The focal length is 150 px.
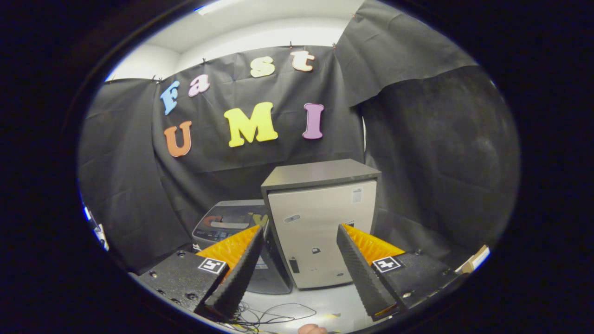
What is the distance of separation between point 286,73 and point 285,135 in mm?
539

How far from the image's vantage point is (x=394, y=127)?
1.997 ft

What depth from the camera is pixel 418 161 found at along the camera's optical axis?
513 mm

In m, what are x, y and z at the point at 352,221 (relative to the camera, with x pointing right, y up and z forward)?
(0.172, -0.186, 0.460)

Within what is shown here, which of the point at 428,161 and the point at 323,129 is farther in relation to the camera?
the point at 323,129

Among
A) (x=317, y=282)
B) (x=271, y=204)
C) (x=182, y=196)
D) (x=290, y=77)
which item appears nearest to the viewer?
(x=271, y=204)

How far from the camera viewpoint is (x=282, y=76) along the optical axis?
2.870 ft

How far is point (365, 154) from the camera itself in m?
0.964

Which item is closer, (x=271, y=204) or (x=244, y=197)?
(x=271, y=204)

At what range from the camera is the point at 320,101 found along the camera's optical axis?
36.98 inches

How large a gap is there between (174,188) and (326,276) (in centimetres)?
142.6

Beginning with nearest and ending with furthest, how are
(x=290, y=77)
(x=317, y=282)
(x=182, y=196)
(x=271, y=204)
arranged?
1. (x=271, y=204)
2. (x=317, y=282)
3. (x=290, y=77)
4. (x=182, y=196)

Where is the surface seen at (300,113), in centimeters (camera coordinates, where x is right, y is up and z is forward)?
(-0.3, 46.4, 96.0)

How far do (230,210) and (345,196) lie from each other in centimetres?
61.7

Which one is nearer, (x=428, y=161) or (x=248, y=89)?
(x=428, y=161)

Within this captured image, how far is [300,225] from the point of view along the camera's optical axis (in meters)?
0.471

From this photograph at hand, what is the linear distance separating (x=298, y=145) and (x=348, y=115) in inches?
16.40

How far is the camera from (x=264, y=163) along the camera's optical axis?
3.428 ft

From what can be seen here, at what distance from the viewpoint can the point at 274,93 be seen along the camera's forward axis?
2.986 feet

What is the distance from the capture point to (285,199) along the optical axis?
1.420 feet

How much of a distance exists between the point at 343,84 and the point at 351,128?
0.370 m

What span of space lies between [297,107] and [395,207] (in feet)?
3.168

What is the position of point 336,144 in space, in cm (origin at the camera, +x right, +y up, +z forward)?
(24.1, 22.5, 100.5)
